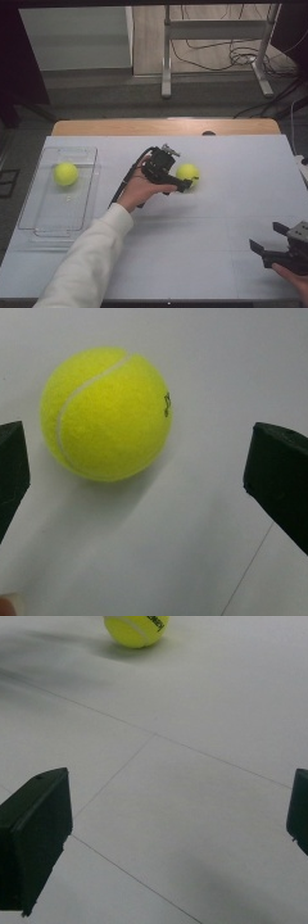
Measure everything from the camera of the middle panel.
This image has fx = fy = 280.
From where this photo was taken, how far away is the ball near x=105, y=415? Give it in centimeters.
About 11.2 centimeters.
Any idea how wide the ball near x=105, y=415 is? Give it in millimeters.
About 60 millimeters, judging by the image.
